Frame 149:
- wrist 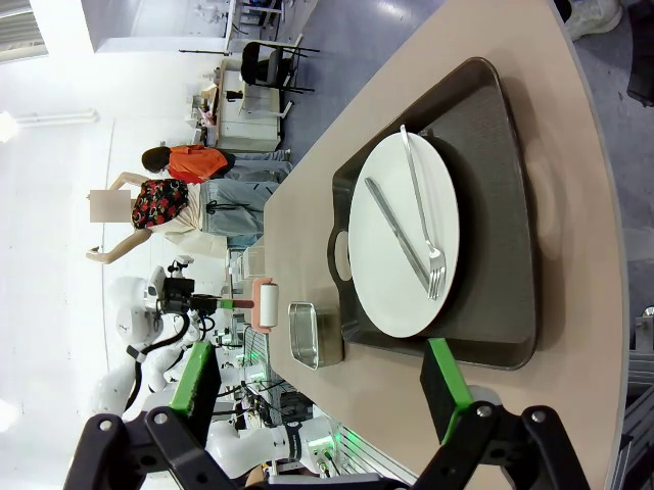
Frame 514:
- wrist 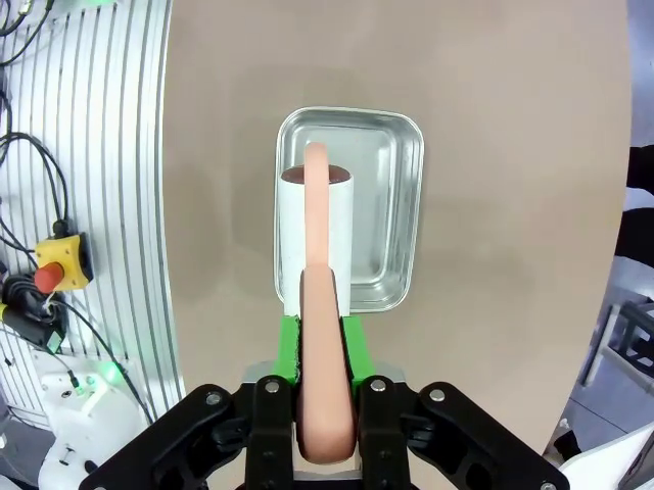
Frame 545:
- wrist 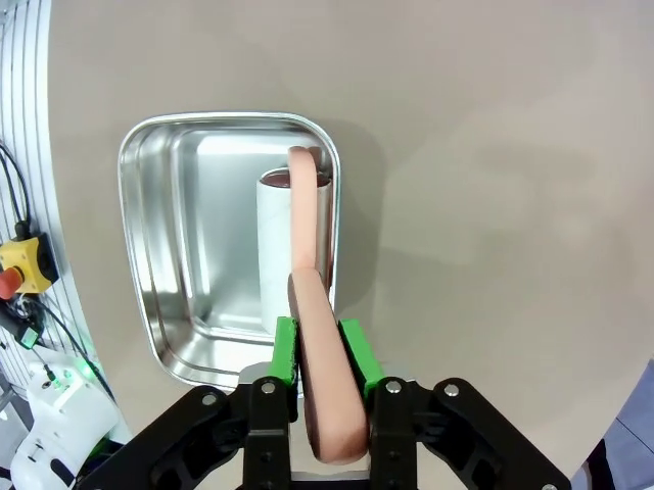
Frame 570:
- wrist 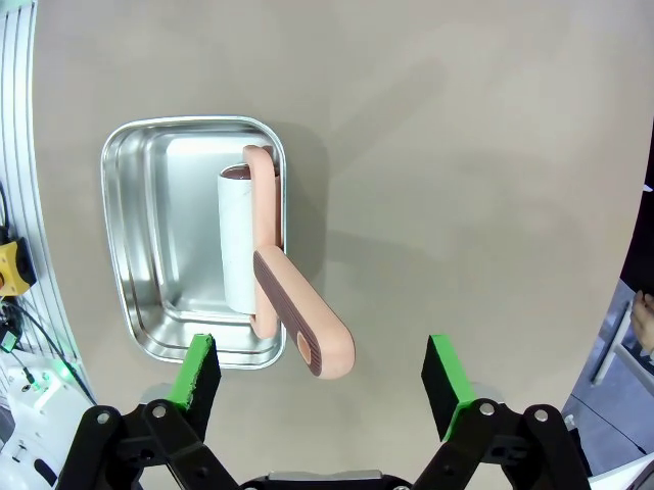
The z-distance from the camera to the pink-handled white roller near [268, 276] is 21.2 centimetres.
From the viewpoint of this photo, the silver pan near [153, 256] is 29.0 centimetres away.
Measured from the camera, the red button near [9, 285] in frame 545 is 37.8 centimetres away.
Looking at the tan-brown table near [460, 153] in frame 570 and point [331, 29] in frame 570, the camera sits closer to point [331, 29] in frame 570.
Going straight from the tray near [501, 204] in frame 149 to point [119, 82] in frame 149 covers 513.4 centimetres.
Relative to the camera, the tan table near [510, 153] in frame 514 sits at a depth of 37.7 centimetres.
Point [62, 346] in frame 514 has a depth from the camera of 54.0 centimetres.
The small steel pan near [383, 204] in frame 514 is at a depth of 37.1 centimetres.
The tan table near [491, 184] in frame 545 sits 23.2 centimetres from the camera.
